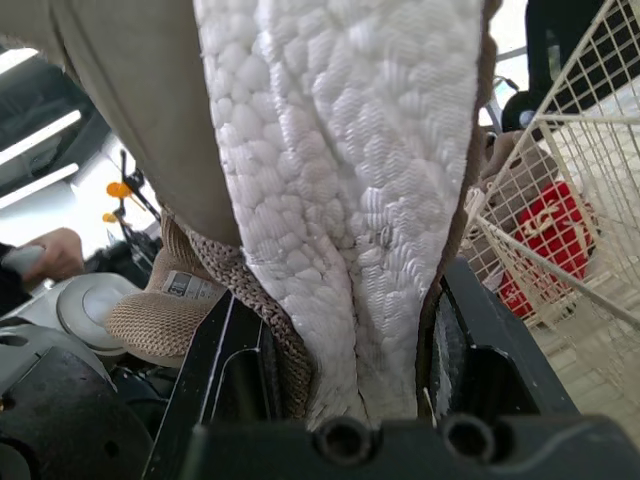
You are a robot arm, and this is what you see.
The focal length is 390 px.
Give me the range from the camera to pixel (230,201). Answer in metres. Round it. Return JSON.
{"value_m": 0.06}

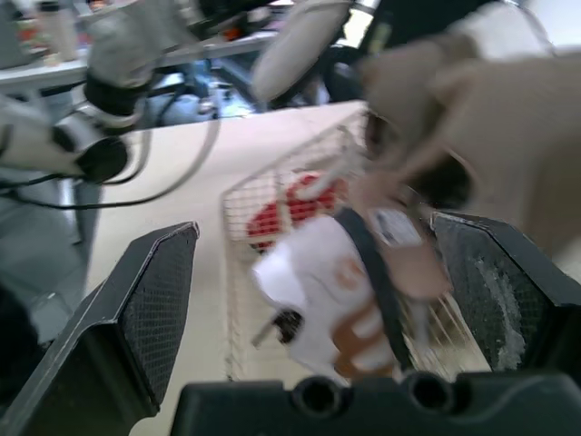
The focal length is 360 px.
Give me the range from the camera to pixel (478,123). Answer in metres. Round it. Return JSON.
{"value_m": 0.14}

